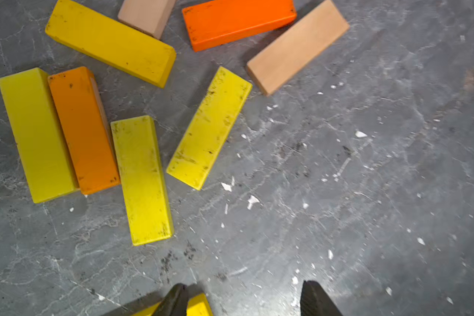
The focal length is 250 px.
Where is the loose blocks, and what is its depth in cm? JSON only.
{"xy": [140, 178], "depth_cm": 18.8}
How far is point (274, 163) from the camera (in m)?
0.211
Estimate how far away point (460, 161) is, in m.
0.226
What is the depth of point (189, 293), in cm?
20.1
